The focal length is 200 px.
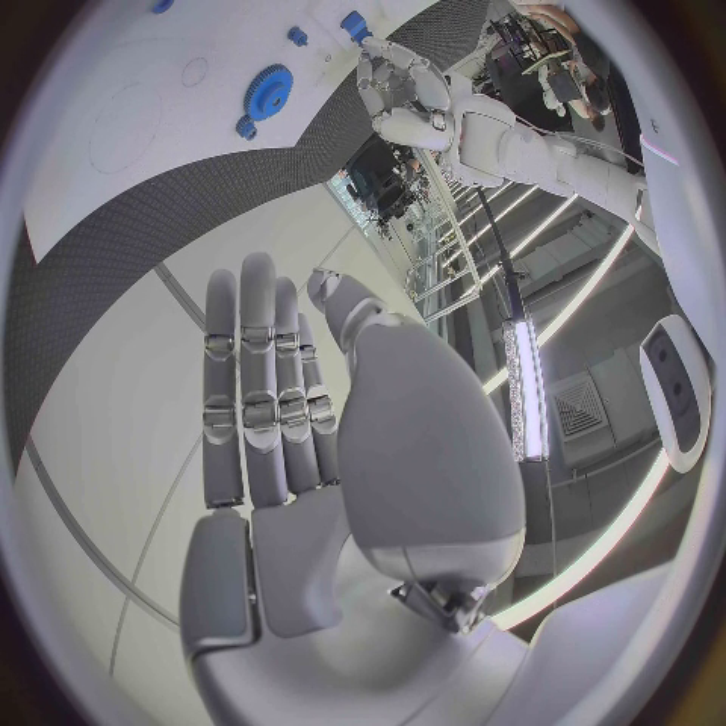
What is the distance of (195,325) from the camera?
33.22 inches

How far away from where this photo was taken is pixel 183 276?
785 mm

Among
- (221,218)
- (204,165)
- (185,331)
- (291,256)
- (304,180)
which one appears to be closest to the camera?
(204,165)

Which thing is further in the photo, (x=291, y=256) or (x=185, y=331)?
(x=291, y=256)

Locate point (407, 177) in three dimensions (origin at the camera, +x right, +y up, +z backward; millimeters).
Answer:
(488, 1427, -1628)

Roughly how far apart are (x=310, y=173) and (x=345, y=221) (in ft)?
3.11

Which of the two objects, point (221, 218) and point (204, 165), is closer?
point (204, 165)

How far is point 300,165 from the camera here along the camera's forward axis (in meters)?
0.38

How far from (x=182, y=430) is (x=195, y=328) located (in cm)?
42.3

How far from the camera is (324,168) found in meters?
0.51

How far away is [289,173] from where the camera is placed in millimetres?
376

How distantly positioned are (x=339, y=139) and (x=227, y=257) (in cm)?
84.4

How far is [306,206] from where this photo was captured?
1.17 metres

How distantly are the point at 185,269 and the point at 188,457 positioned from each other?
77.7 cm

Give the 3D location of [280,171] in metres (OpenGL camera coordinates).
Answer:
(-0.159, 0.321, -0.341)

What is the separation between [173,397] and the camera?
30.59 inches

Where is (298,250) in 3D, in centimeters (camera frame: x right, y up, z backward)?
(-35.8, 56.0, -116.7)

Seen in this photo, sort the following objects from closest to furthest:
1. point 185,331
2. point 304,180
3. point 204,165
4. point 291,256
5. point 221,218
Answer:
point 204,165, point 221,218, point 304,180, point 185,331, point 291,256

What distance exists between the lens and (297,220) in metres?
1.15

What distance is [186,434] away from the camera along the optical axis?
2.695 feet

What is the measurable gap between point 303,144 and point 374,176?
1.66 metres

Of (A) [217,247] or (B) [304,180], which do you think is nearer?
(B) [304,180]

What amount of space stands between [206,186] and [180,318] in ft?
2.92
